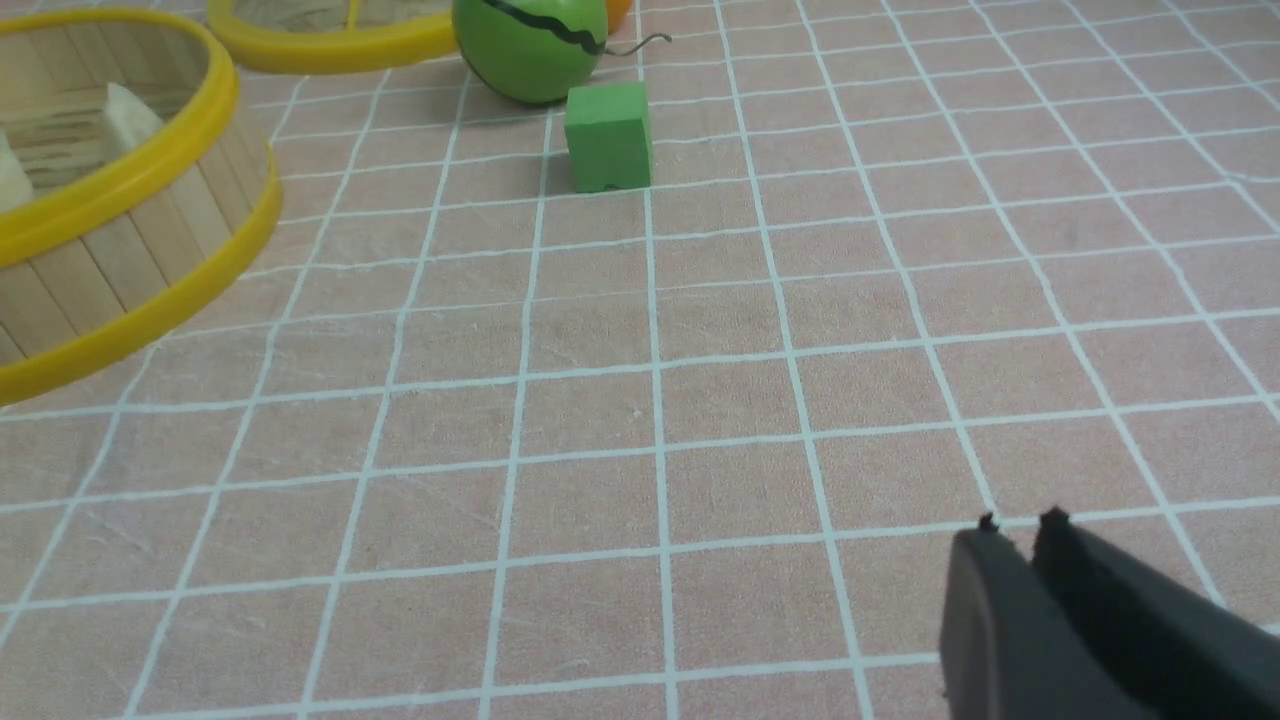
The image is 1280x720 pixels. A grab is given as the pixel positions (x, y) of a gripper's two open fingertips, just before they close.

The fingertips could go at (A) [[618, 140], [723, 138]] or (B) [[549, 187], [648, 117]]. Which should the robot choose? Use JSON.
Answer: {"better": "B", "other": "finger_hits_object"}

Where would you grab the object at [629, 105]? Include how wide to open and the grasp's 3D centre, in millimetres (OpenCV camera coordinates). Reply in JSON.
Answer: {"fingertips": [[552, 160], [676, 149]], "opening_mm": 56, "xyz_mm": [-20, -100, 410]}

